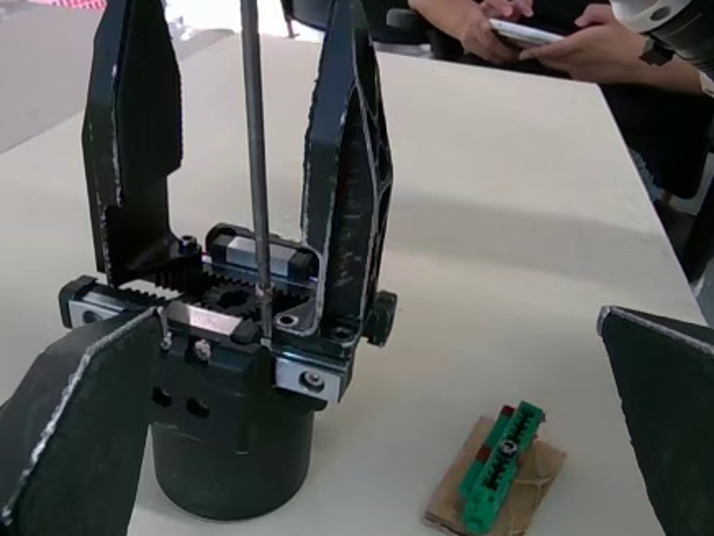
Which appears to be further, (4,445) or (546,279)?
(546,279)

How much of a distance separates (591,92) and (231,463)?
62.8 cm

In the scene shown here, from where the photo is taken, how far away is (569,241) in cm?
36.6

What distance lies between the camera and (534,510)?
19.8 cm

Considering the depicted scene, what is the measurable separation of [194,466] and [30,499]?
0.400 ft

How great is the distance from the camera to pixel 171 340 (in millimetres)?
151

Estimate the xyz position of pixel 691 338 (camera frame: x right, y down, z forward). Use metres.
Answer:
(0.042, 0.009, 0.082)

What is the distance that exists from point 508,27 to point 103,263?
31.23 inches

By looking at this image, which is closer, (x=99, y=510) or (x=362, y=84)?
(x=99, y=510)

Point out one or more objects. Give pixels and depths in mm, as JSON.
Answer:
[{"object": "brown card", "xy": [531, 486], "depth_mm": 205}]

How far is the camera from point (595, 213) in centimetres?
40.0

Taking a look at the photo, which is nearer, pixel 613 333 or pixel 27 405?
pixel 27 405

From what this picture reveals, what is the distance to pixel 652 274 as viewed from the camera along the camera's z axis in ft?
1.115

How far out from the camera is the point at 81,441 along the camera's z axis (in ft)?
0.227

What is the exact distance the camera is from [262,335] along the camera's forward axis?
0.509ft

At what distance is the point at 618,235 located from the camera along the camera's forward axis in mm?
378

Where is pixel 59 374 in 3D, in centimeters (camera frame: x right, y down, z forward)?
(-3.4, 1.2, 7.1)

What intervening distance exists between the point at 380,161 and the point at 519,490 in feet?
0.388
